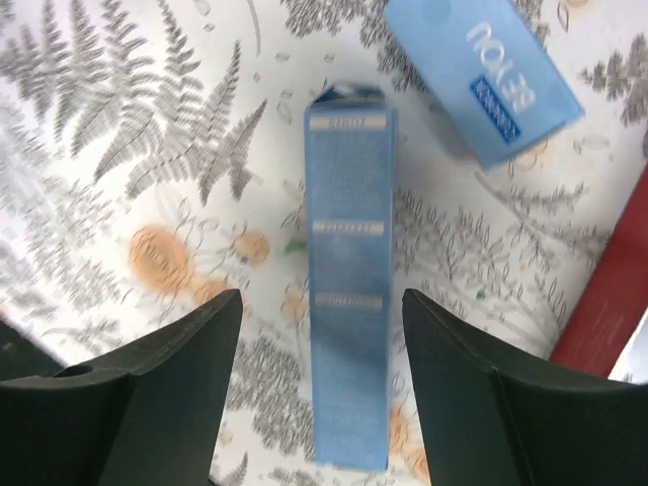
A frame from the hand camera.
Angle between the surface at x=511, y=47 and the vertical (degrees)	88
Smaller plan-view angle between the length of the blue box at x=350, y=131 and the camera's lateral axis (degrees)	88
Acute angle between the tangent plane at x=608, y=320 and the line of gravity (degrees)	2
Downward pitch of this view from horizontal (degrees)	69
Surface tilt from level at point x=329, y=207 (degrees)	1
